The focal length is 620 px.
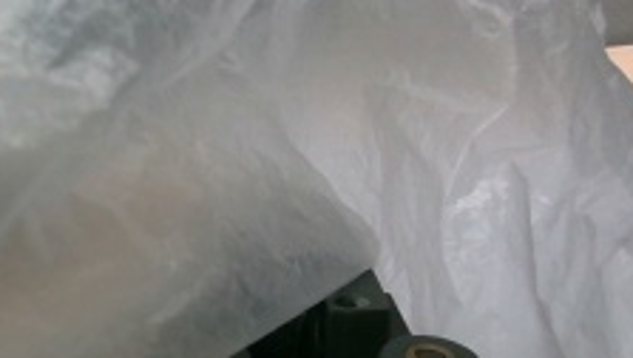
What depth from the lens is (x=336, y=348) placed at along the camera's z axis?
78 mm

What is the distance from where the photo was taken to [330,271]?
89mm

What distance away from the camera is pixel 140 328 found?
2.74 inches

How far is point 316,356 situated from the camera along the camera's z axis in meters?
0.08

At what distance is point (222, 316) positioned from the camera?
76 millimetres

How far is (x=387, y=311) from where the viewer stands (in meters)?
0.08
